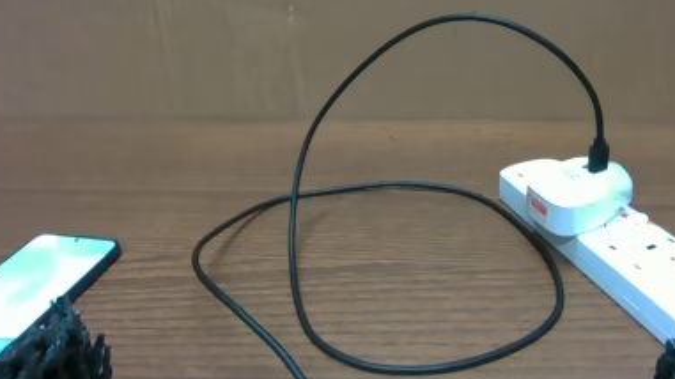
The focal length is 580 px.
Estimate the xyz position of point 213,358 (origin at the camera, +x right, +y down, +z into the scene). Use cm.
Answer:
(-7.1, 9.8, 35.3)

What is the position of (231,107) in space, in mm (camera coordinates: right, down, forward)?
(-119, -95, 666)

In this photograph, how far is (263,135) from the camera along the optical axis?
0.623 m

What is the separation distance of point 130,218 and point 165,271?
3.58 inches

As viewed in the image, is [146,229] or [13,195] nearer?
[146,229]

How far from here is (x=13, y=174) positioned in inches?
23.30

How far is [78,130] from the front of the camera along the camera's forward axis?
68.0 cm

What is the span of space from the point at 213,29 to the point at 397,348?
42.3cm

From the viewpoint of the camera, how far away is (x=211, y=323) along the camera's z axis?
0.378m

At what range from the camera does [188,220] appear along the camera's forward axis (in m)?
0.489

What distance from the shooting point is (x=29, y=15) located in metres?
0.660

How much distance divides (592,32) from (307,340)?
0.416 m

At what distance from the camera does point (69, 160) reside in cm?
61.0

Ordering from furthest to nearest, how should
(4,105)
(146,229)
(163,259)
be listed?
(4,105) > (146,229) > (163,259)

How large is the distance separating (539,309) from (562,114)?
307mm

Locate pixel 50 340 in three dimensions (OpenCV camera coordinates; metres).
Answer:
(-0.040, 0.021, 0.088)

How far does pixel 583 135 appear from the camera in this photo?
55.8cm

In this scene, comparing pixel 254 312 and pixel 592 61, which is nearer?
pixel 254 312

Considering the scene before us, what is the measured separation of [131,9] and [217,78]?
0.115 meters

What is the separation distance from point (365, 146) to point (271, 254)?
7.39 inches

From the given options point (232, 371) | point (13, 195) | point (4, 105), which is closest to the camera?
point (232, 371)

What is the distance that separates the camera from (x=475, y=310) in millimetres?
362
